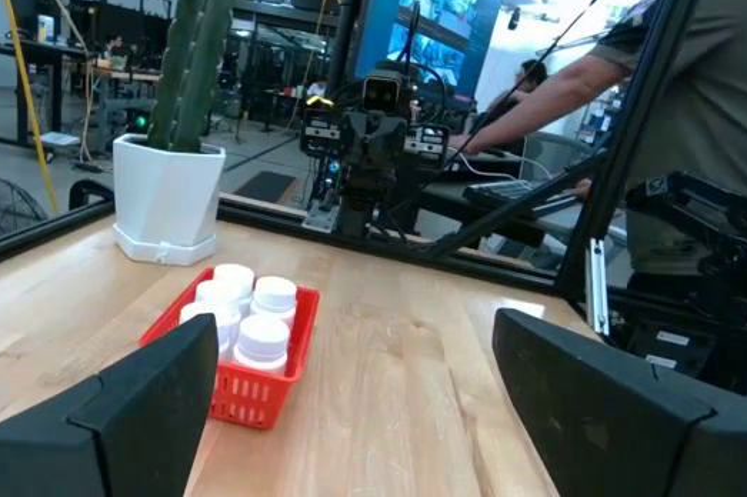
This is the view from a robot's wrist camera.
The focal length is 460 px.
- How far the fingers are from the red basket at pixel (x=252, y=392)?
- Estimated at 232 mm.
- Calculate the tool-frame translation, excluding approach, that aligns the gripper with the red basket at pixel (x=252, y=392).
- Move 52 mm to the left and 150 mm down.
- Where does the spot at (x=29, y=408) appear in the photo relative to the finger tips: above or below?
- The spot at (x=29, y=408) appears below the finger tips in the photo.
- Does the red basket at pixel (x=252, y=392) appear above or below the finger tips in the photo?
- The red basket at pixel (x=252, y=392) appears below the finger tips in the photo.
